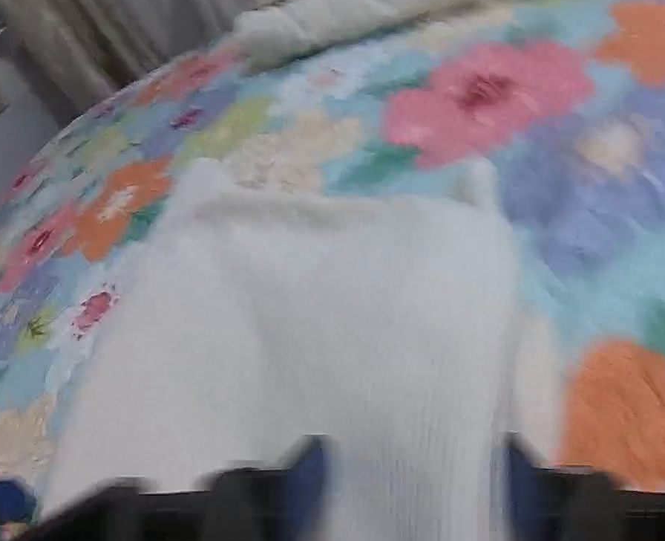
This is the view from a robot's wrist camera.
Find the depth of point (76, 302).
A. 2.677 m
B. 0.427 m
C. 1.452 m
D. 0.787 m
B
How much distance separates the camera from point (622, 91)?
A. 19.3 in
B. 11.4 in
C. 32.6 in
B
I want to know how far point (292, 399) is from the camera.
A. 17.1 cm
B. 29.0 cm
A
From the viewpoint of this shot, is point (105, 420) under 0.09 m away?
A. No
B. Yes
A
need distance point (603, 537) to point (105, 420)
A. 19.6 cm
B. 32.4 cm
A
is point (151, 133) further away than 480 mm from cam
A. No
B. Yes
B
